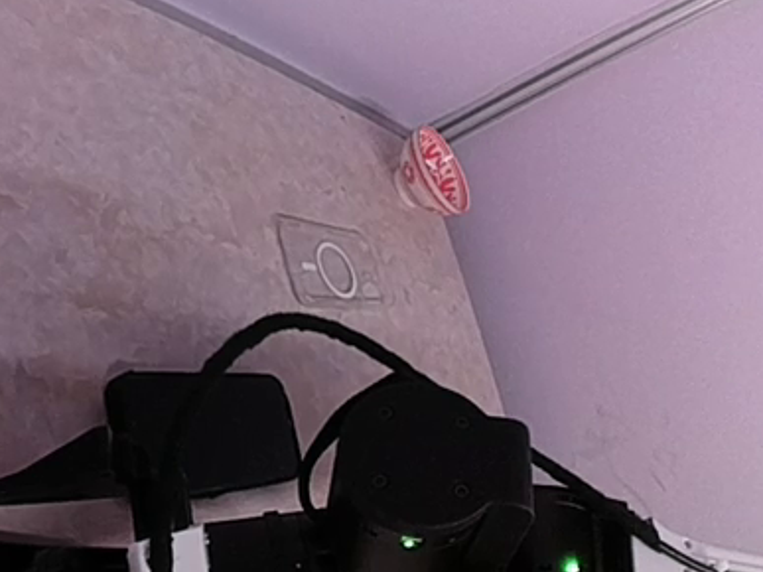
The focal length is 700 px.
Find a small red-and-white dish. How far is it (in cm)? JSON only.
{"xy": [430, 180], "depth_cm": 76.4}
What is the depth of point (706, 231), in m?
0.758
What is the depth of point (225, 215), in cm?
53.0
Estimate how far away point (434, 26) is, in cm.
75.2
